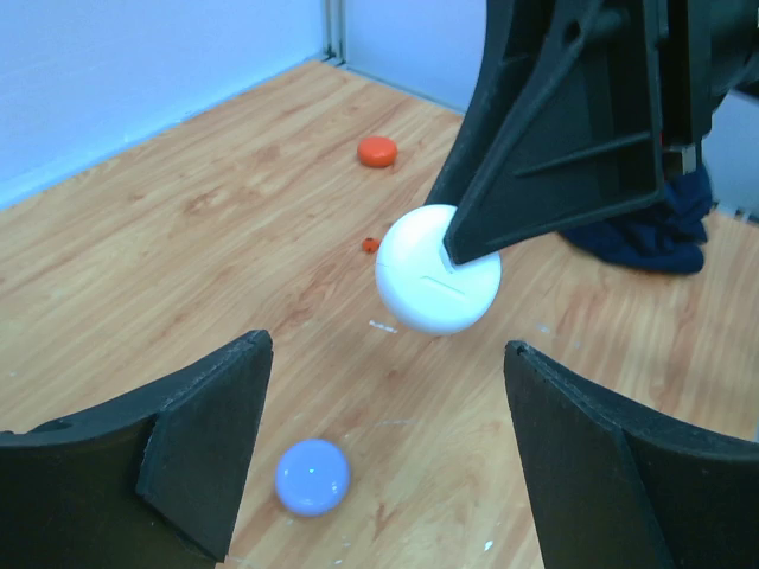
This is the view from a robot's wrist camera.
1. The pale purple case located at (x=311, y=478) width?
About 4.9 cm.
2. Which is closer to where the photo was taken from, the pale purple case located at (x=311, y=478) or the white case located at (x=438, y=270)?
The white case.
